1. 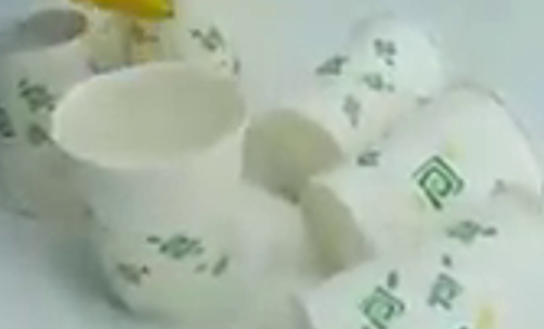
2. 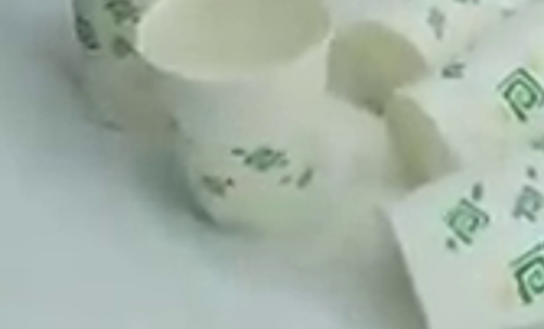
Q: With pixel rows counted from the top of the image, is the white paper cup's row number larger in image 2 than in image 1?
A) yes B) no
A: B
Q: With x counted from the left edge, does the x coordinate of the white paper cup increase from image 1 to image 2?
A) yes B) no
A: A
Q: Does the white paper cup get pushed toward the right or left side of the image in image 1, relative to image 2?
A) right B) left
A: B
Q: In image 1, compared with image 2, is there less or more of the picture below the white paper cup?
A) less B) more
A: A
